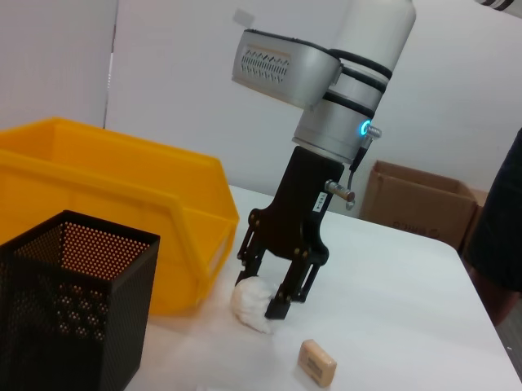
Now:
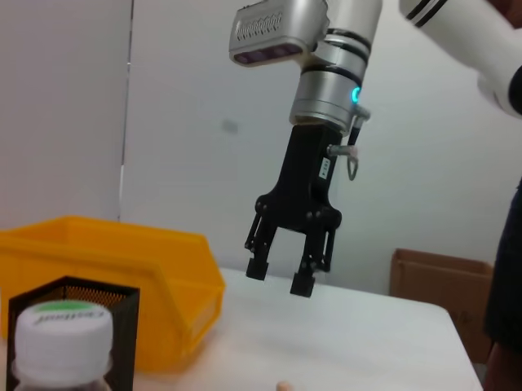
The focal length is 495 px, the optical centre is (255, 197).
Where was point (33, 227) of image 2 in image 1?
[14, 131]
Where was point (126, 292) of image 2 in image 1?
[142, 238]
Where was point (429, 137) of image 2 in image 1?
[431, 47]
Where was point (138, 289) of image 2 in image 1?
[157, 237]
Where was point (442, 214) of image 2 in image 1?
[429, 130]
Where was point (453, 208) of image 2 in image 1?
[440, 125]
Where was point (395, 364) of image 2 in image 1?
[415, 315]
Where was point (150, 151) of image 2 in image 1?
[145, 39]
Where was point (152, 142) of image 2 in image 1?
[148, 28]
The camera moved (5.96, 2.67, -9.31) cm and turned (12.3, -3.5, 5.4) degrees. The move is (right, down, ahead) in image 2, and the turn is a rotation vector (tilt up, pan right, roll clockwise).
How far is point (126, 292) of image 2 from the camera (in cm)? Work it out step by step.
In image 1: (142, 238)
Lens distortion: small
Corrected for the turn = (142, 238) rotated by (-12.3, 3.5, -5.4) degrees = (179, 357)
Shift in y = 357 − 292 = 65 px
Pixels from centre = 357 − 197 = 160 px
Depth = (focal length × move down − pixels from centre × move ahead) ÷ shift = (495 × 2.67 − 160 × (-9.31)) ÷ 65 = (1321.65 − (-1489.6)) ÷ 65 = 2811.25 ÷ 65 = 43.2 cm
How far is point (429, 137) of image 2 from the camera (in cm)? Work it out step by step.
In image 1: (431, 47)
Lens distortion: small
Corrected for the turn = (431, 47) rotated by (-12.3, 3.5, -5.4) degrees = (447, 139)
Shift in x = 447 − 429 = 18 px
Pixels from centre = 447 − 255 = 192 px
Depth = (focal length × move right − pixels from centre × move ahead) ÷ shift = (495 × 5.96 − 192 × (-9.31)) ÷ 18 = (2950.2 − (-1787.52)) ÷ 18 = 4737.72 ÷ 18 = 263.2 cm
